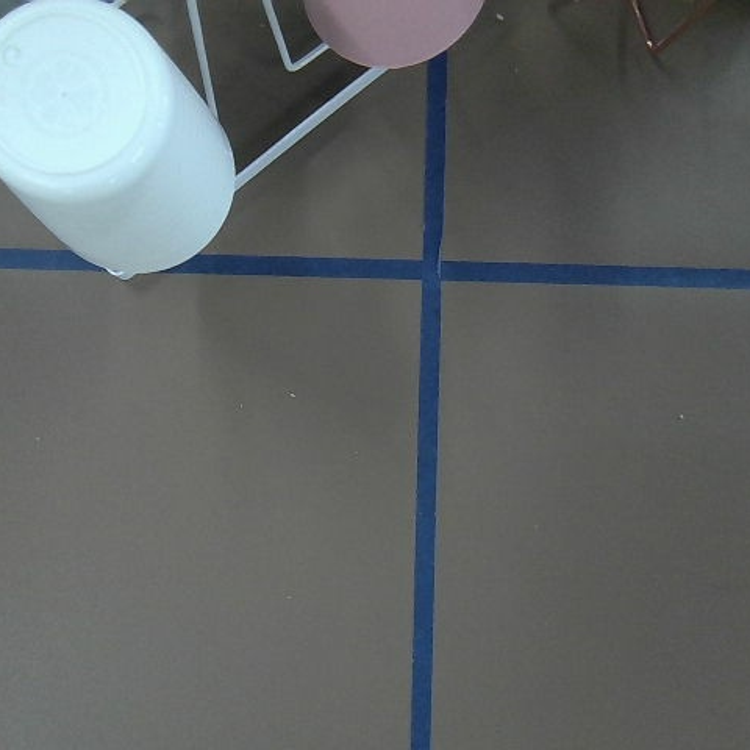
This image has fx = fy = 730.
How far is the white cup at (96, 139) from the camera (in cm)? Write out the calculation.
Physical size ≈ 5.9 cm
Opposite edges: (24, 205), (176, 66)
Size in pixels = sqrt((176 - 24)^2 + (205 - 66)^2) = 206 px
Distance = focal length * physical size / size in pixels = 730 * 5.9 / 206 = 20.9 cm
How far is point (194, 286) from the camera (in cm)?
35.7
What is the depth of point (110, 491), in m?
0.355
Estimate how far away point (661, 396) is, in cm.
35.7
